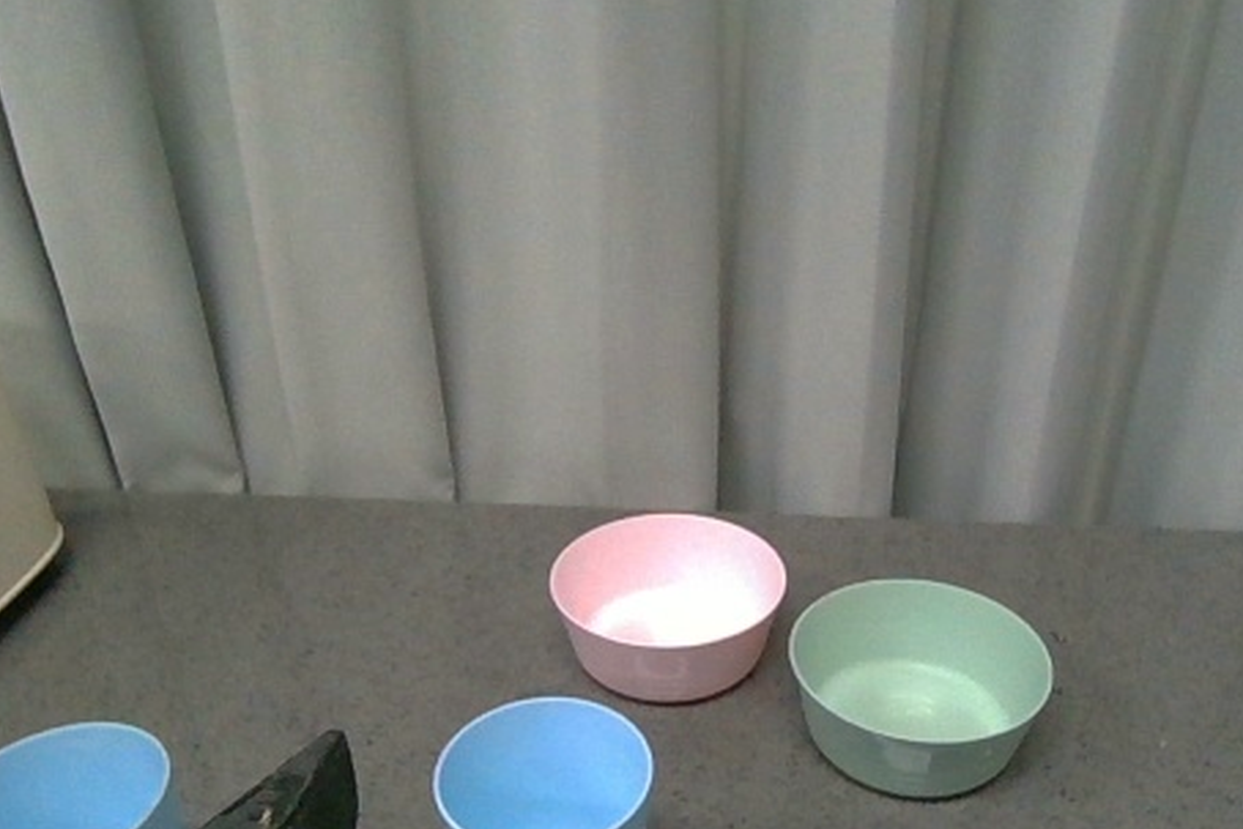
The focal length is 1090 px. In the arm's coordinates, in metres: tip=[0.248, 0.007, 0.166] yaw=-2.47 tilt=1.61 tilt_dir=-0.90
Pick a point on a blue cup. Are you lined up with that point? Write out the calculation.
Blue cup: pixel (47, 827)
Going straight down, the gripper lands: below the image
Gap right in the image ~ -0.249 m
Gap up in the image ~ 0.216 m
Image right, in the arm's axes = (cos(yaw), sin(yaw)) = (cos(-2.47), sin(-2.47)) = (-0.783, -0.622)
Image up, in the arm's axes = (-sin(yaw), cos(yaw)) = (0.622, -0.783)
Move = gap right * image right + gap up * image up = -0.249 * (-0.783, -0.622) + 0.216 * (0.622, -0.783) = (0.329, -0.014) m
Goal = tip + move = (0.248, 0.007) + (0.329, -0.014) = (0.577, -0.007) m
Distance to move = sqrt(0.329**2 + (-0.014)**2) = 0.329 m
Lined up (within 0.02 m)? 0.329 >= 0.02, so no
